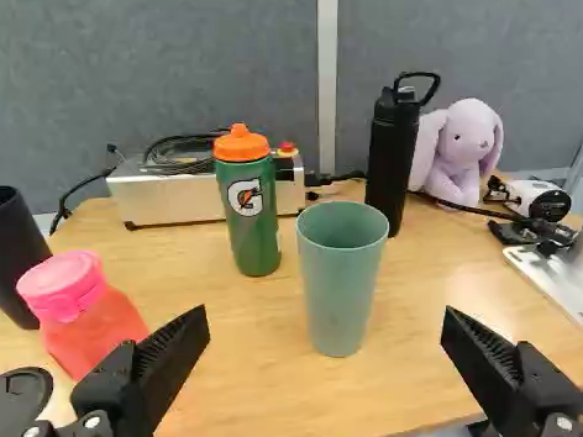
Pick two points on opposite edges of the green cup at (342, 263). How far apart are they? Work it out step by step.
Real size ≈ 17.6 cm
Edges: (342, 201), (342, 356)
Size in the image = 356 - 201 = 155 px
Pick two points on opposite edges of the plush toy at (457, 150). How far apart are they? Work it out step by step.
Real size ≈ 19.5 cm
Edges: (448, 200), (467, 99)
Size in the image = sqrt((467 - 448)^2 + (200 - 99)^2) = 103 px
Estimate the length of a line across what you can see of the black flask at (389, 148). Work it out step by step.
Real size ≈ 6.9 cm
Edges: (370, 143), (413, 155)
Size in the image = sqrt((413 - 370)^2 + (155 - 143)^2) = 45 px
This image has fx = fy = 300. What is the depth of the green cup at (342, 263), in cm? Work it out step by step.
Depth = focal length * real size / size in the image = 300 * 17.6 / 155 = 34.1 cm
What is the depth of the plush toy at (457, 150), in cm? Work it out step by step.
Depth = focal length * real size / size in the image = 300 * 19.5 / 103 = 56.8 cm
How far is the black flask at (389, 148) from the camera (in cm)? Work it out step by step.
Depth = focal length * real size / size in the image = 300 * 6.9 / 45 = 46.0 cm
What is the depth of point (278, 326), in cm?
38.2
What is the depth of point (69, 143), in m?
0.632
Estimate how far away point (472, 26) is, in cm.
66.9
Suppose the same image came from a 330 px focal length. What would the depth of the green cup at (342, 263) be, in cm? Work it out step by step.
Depth = focal length * real size / size in the image = 330 * 17.6 / 155 = 37.5 cm
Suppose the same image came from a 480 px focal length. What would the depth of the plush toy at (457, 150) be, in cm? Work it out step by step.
Depth = focal length * real size / size in the image = 480 * 19.5 / 103 = 90.9 cm
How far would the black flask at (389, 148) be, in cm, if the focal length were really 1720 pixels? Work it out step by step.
Depth = focal length * real size / size in the image = 1720 * 6.9 / 45 = 263.7 cm
